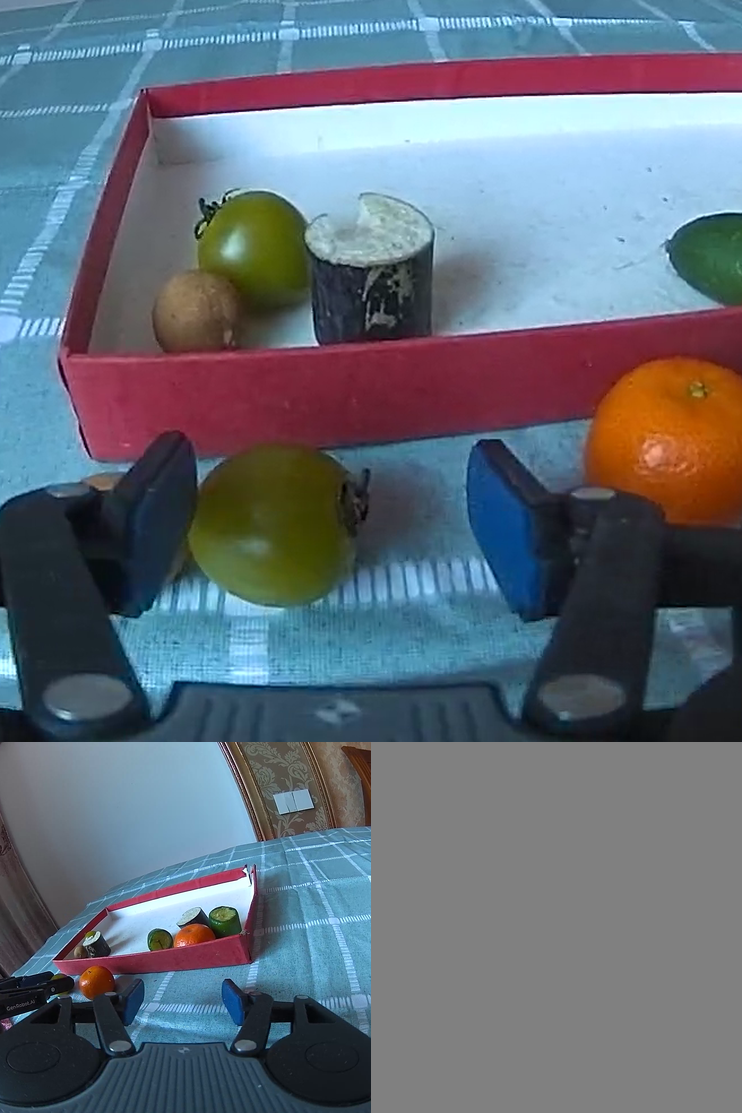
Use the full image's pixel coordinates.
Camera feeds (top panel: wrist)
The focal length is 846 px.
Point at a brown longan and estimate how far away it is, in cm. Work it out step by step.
Pixel: (198, 309)
Endpoints: (153, 311), (245, 311)
Size in the image = 245 - 153 = 92 px
True size ≈ 2.5 cm
Distance from the camera = focal length * true size / size in the image = 846 * 2.5 / 92 = 23.0 cm
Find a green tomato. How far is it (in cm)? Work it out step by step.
Pixel: (251, 248)
Endpoints: (248, 189), (255, 311)
Size in the image = sqrt((255 - 248)^2 + (311 - 189)^2) = 122 px
True size ≈ 3.5 cm
Distance from the camera = focal length * true size / size in the image = 846 * 3.5 / 122 = 24.3 cm
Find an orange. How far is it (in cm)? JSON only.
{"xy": [681, 440], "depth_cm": 15.7}
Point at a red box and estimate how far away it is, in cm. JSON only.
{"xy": [565, 374], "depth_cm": 19.2}
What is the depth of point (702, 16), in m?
0.559
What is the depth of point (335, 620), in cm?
15.9
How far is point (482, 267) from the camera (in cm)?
26.9
